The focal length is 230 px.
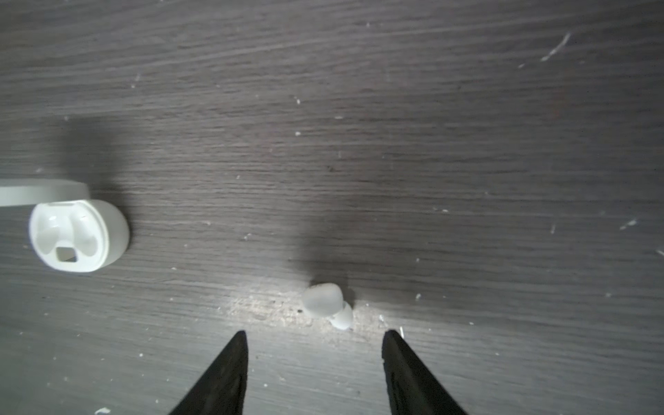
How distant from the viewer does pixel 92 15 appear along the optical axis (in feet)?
0.436

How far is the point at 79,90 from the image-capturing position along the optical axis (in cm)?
14.1

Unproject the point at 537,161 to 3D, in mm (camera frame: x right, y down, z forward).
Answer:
(92, -19, 97)

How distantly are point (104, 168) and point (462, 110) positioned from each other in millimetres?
200

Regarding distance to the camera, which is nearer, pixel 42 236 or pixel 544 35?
pixel 544 35

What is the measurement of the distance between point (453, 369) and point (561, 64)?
13.3 cm

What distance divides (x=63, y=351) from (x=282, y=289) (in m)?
0.189

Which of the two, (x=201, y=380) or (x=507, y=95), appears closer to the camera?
(x=201, y=380)

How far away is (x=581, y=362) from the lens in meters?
0.103

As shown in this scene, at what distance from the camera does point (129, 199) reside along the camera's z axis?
143 mm

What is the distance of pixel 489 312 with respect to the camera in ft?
0.356

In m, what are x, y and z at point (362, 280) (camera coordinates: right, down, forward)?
(0.023, 0.034, 0.119)

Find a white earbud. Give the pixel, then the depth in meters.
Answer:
(325, 303), 0.114 meters

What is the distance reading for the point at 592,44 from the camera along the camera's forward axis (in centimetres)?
8.9

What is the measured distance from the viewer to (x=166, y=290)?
14.6cm

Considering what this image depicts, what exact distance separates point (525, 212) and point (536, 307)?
41mm

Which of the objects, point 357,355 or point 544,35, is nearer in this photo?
point 544,35

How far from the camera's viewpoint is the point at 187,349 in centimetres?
14.9
